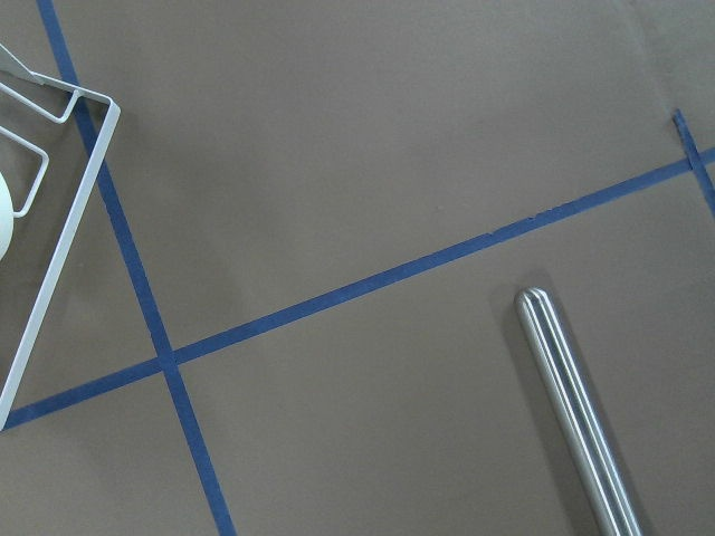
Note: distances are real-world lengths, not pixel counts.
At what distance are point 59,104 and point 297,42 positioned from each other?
0.166m

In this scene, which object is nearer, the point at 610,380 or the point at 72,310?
the point at 72,310

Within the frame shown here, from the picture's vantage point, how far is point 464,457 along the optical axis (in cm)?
34.7

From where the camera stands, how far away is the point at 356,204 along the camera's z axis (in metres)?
0.359

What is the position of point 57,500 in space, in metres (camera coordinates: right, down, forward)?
(-0.188, 0.144, 0.324)

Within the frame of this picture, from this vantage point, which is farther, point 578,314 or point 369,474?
point 578,314

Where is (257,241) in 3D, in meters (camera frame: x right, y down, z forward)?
(-0.068, -0.020, 0.351)

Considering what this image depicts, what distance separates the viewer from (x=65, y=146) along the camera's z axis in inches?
13.63

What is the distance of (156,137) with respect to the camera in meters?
0.353

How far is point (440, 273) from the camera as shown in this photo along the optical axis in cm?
35.9

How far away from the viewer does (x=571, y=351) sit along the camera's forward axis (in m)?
0.360

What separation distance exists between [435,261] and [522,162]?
9.7cm

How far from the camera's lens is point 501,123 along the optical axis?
0.374 meters

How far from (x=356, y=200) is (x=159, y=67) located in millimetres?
164

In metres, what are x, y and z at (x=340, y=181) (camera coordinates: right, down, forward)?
(-0.012, -0.062, 0.360)

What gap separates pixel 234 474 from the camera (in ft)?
1.097

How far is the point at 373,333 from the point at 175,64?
23.0cm

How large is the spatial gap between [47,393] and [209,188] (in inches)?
6.59

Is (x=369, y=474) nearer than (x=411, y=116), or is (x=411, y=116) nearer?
(x=369, y=474)

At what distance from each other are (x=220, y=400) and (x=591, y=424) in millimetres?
248

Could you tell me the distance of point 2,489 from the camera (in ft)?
1.057
